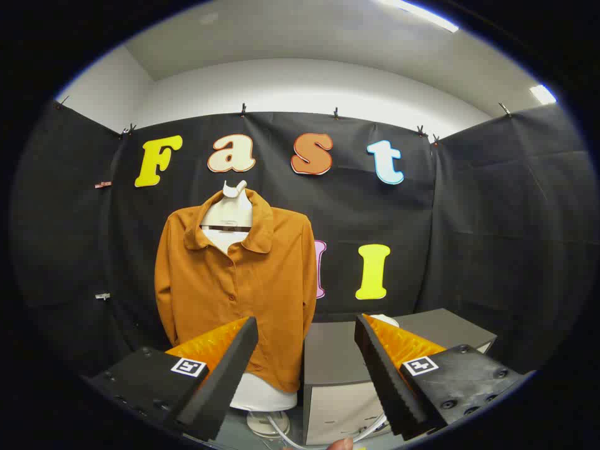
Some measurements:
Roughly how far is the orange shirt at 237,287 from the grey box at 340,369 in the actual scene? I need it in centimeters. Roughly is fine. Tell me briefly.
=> Estimated: 32 cm.
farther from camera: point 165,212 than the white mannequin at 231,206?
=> yes
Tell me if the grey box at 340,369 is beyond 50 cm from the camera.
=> no
